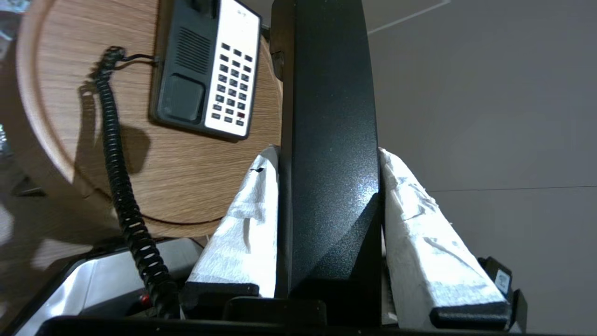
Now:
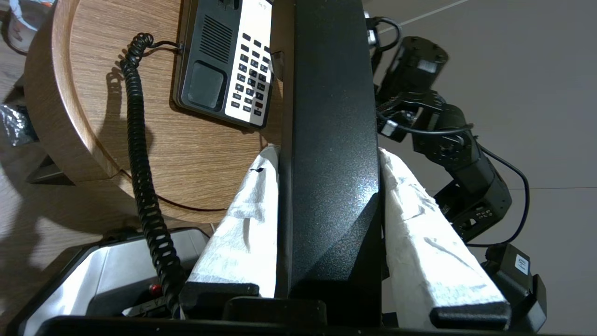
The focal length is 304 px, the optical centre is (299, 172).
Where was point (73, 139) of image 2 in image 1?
[45, 159]
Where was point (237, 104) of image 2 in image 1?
[217, 115]
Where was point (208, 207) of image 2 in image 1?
[192, 220]
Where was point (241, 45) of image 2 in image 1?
[220, 56]
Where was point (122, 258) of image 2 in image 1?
[109, 271]
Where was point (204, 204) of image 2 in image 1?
[187, 218]
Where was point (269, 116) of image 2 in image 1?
[252, 125]
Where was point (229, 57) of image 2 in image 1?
[207, 68]
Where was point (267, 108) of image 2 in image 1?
[250, 117]
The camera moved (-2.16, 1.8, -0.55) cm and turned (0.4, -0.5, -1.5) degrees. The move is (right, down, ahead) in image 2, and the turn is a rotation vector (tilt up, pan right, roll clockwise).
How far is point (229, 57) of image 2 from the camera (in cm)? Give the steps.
Same point in image 1: (207, 68)
Lens distortion: small
Corrected for the turn = (207, 68) rotated by (-0.4, 0.5, 1.5) degrees = (213, 68)
Shift in x = 213 - 229 = -16 px
Pixels from centre = 213 - 299 = -86 px
Depth = (focal length * move right - pixels from centre * move ahead) / shift = (304 * (-2.16) - (-86) * (-0.55)) / (-16) = (-656.64 - 47.3) / (-16) = -703.94 / (-16) = 44.0 cm
